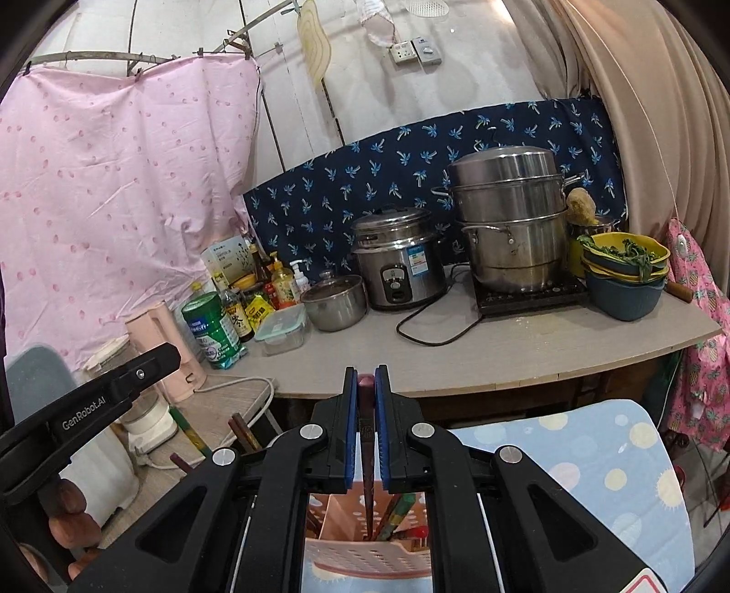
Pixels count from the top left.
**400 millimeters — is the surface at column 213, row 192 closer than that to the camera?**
no

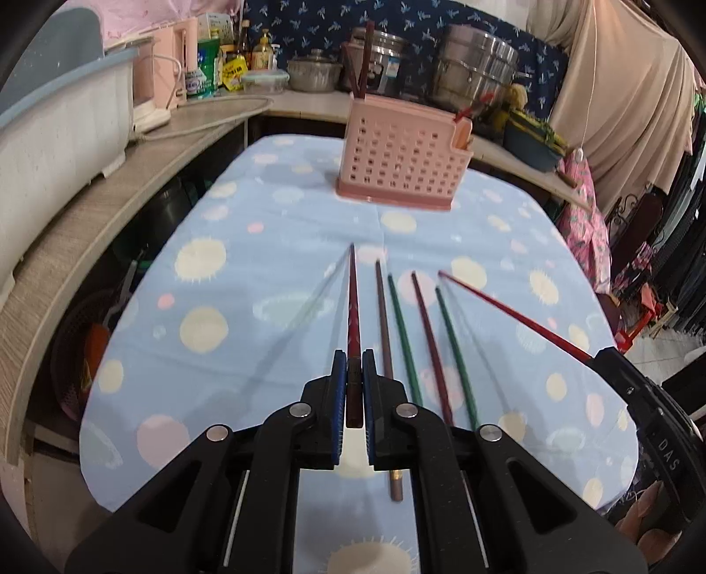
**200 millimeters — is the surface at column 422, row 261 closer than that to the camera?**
no

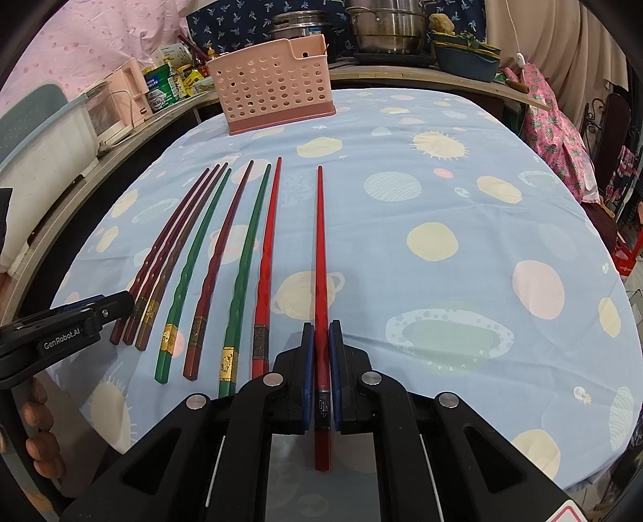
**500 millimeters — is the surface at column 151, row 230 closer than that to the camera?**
yes

